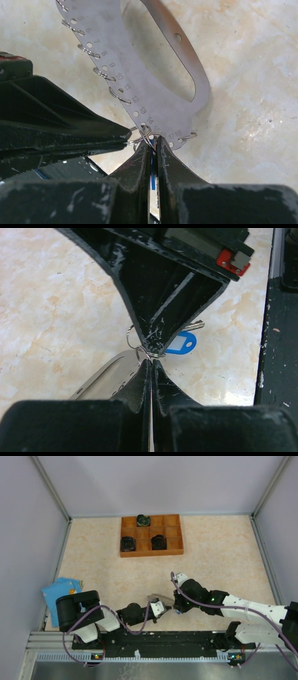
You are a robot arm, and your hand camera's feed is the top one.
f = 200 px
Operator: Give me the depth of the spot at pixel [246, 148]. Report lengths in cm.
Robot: Estimated at 17.8cm.
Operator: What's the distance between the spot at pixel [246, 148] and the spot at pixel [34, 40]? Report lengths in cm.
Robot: They're about 25.3cm apart.
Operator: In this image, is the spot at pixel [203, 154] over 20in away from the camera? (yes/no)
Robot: No
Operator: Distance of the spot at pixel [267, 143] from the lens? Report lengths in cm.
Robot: Roughly 17.1cm.
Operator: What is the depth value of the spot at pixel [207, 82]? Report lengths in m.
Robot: Close to 0.178m.
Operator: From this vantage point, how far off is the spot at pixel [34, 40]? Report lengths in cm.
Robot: Maybe 23.5cm.
